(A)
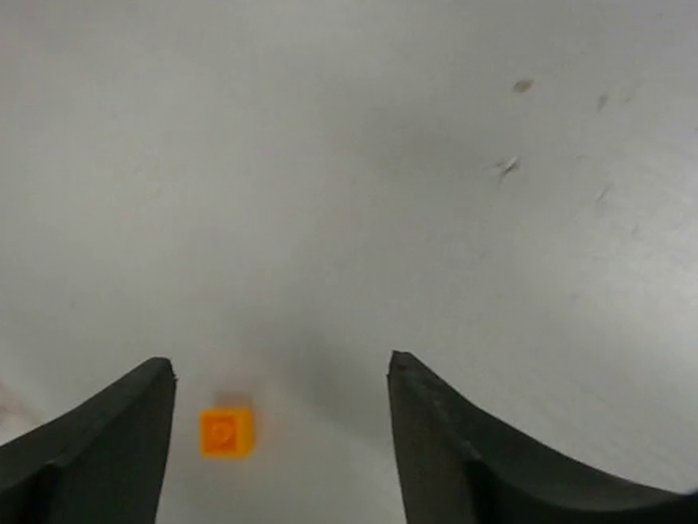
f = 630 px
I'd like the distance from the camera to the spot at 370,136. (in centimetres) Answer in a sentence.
From the lens, the spot at 370,136 is about 21.9 cm away.
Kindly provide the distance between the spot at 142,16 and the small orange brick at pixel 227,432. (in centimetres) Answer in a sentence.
The straight-line distance between the spot at 142,16 and the small orange brick at pixel 227,432 is 16.4 cm.
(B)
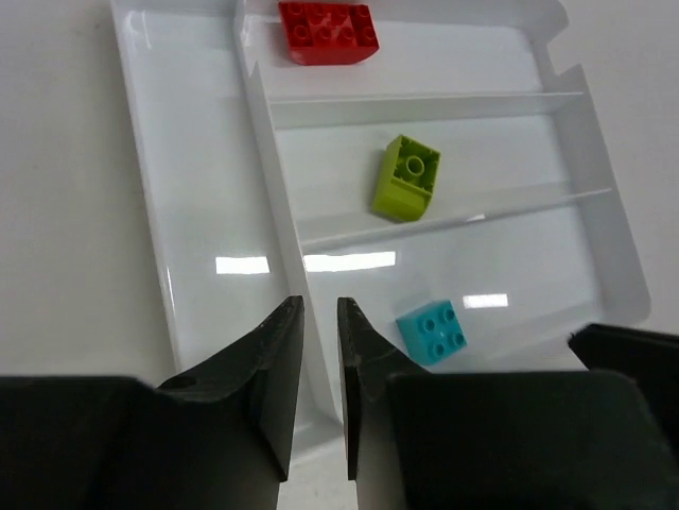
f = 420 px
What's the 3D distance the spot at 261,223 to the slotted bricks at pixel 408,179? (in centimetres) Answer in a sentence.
The segment joining the spot at 261,223 and the slotted bricks at pixel 408,179 has a length of 9.8 cm.
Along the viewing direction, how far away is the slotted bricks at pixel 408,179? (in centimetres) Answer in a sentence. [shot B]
The image puts the slotted bricks at pixel 408,179 at a depth of 26.7 cm.
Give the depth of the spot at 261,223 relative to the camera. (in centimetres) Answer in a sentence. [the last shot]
The spot at 261,223 appears at a camera distance of 24.8 cm.
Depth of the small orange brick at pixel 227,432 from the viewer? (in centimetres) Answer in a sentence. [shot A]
Relative to the camera, the small orange brick at pixel 227,432 sits at a depth of 21.1 cm.
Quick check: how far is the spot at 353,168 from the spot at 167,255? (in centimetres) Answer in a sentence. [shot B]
Going straight from the spot at 353,168 to the spot at 167,255 covers 12.8 cm.
